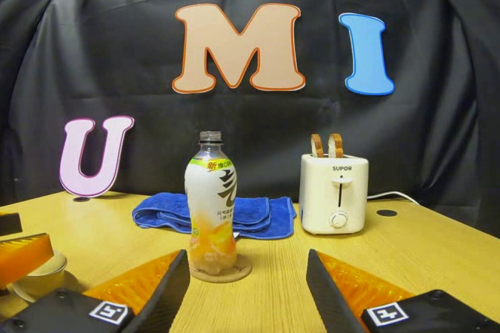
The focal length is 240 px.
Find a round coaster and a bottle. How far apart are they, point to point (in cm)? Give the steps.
Round coaster: at (238, 271), depth ≈ 28.5 cm
Bottle: at (209, 173), depth ≈ 25.2 cm
Gap in the image plane ≈ 15.9 cm
Depth gap = 28.5 - 25.2 = 3.3 cm
Straight-line distance = √(gap in the image plane² + depth gap²) = √(15.9² + 3.3²) = 16.2 cm
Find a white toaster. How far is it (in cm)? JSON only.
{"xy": [333, 177], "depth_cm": 39.3}
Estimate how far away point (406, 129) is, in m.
0.571
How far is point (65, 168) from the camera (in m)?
0.610
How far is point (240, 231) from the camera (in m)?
0.418
